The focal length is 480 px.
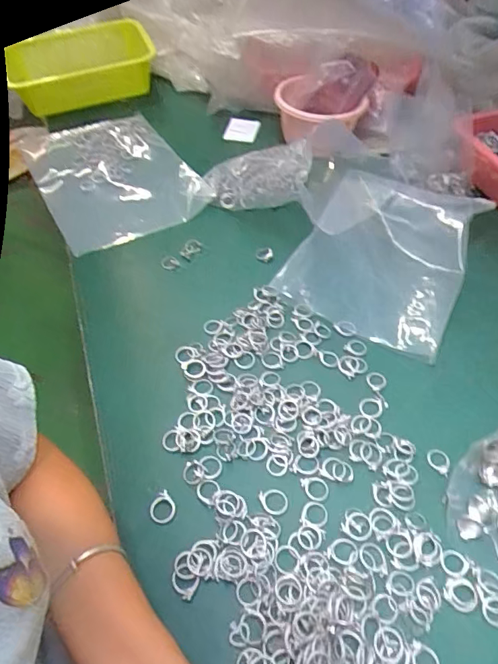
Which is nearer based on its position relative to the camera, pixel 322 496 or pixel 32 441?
pixel 32 441

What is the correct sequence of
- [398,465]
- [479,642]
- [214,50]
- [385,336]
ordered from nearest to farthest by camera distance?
[479,642]
[398,465]
[385,336]
[214,50]

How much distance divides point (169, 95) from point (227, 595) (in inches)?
38.36

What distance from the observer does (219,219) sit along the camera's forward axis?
721 millimetres

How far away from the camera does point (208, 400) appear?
508mm

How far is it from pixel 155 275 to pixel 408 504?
41.9 centimetres

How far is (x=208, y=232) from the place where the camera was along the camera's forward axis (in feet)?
2.27

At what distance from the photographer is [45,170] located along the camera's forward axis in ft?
2.72

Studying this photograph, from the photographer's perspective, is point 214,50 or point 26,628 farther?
point 214,50

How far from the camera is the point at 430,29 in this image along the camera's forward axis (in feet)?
2.95

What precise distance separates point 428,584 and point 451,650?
4.7 cm

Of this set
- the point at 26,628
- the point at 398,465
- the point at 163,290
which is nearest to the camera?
the point at 26,628

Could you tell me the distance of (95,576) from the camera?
1.102ft

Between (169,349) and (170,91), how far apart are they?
69.4 centimetres

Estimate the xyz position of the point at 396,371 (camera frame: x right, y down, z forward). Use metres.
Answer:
(0.166, 0.044, 0.539)

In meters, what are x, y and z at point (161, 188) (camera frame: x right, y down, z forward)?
(-0.142, -0.232, 0.772)

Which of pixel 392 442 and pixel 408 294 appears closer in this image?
pixel 392 442

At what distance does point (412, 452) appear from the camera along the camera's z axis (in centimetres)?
47.5

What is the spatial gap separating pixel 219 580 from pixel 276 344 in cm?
25.8

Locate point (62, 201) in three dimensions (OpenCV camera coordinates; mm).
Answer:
(-298, -209, 763)

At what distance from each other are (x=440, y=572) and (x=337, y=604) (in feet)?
0.32

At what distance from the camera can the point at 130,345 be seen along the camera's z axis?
0.60 meters

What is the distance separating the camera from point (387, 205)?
70.1cm
